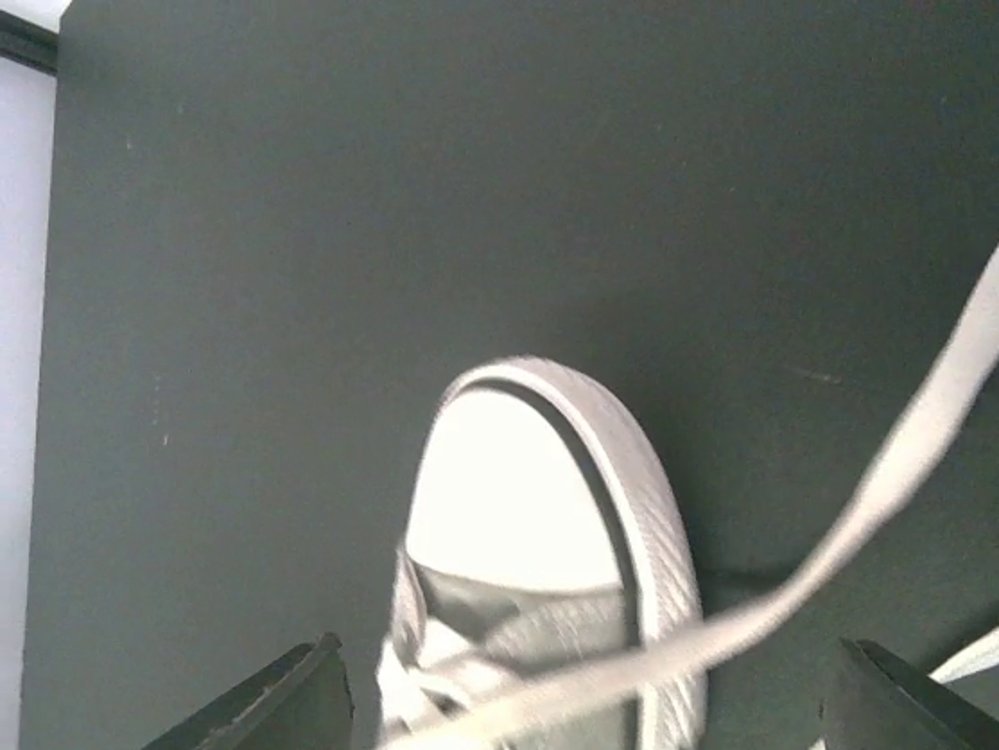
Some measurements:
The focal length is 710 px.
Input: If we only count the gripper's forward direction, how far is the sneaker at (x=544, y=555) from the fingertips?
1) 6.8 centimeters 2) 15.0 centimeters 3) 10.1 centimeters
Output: 1)
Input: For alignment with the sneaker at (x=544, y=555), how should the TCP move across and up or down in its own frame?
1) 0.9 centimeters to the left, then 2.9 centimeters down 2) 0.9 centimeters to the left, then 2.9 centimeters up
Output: 1)
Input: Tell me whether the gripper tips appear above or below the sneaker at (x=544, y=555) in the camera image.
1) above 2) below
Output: 2)
